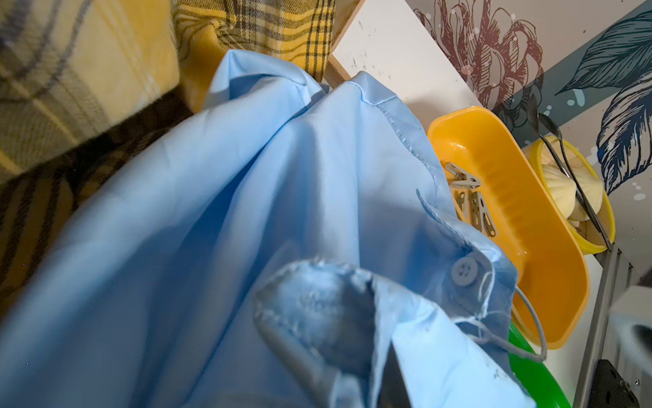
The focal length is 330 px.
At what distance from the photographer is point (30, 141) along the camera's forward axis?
0.340 ft

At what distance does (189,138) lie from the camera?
13.6 cm

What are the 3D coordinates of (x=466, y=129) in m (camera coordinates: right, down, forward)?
(0.186, -0.092, 0.406)

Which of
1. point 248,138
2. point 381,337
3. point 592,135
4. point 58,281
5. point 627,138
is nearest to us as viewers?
point 381,337

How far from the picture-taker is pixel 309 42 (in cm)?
27.8

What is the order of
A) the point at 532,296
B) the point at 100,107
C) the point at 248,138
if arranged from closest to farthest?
1. the point at 100,107
2. the point at 248,138
3. the point at 532,296

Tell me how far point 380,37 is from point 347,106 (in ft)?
1.053

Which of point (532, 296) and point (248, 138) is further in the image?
point (532, 296)

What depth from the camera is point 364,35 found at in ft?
1.434

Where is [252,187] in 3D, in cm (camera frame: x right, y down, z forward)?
(-3.1, -0.8, 14.6)

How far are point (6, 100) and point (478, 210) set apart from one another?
0.417 m

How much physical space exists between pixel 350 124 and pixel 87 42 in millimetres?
121

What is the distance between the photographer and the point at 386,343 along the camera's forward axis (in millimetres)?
76

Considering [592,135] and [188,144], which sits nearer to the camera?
[188,144]

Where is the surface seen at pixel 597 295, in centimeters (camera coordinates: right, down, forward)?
(41.2, 12.9, 47.1)

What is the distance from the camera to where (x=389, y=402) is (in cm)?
6.7

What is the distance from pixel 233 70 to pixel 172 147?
2.74 inches

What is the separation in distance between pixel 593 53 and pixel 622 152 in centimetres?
15.6

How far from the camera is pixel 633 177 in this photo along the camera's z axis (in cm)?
47.0

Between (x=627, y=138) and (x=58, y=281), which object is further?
(x=627, y=138)

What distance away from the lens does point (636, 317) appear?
13.7cm

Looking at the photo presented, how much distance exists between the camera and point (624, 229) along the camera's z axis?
51.9cm
